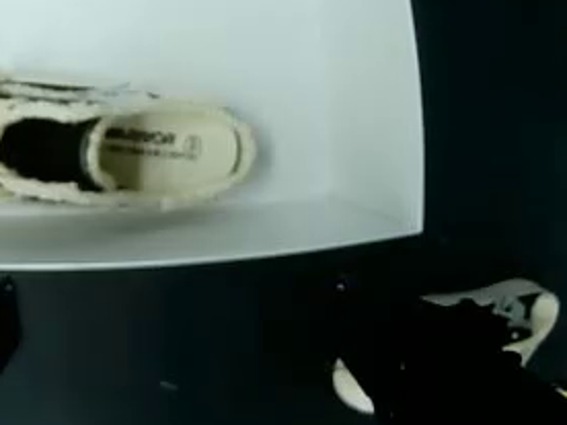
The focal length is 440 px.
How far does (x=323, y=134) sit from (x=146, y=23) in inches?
6.71

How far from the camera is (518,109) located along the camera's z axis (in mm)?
419

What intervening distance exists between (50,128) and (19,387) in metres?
0.259

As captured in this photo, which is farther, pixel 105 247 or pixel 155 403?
pixel 155 403

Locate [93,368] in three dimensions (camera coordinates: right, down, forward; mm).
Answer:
(-159, 147, 347)

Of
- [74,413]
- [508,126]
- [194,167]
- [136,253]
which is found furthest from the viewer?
[508,126]

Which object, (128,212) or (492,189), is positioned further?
(492,189)

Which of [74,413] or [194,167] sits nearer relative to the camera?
[194,167]

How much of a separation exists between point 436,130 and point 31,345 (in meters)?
0.417

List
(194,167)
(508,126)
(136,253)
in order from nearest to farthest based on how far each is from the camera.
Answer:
(136,253), (194,167), (508,126)

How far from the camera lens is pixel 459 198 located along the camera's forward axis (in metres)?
0.411

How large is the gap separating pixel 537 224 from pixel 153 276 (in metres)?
0.423

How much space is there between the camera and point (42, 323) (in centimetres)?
32.7

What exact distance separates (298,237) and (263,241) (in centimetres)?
2.0

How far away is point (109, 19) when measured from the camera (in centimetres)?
29.6

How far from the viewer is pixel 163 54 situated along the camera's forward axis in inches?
12.31

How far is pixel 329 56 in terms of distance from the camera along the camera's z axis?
0.339 metres

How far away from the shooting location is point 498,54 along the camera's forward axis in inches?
15.77

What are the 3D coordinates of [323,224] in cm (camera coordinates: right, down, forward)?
(2.5, 0.8, 27.1)

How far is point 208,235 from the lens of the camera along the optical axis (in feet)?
0.838

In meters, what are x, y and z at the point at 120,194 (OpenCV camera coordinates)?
(-0.102, -0.010, 0.259)

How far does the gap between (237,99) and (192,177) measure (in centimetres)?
7.7

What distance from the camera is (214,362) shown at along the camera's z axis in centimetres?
37.3
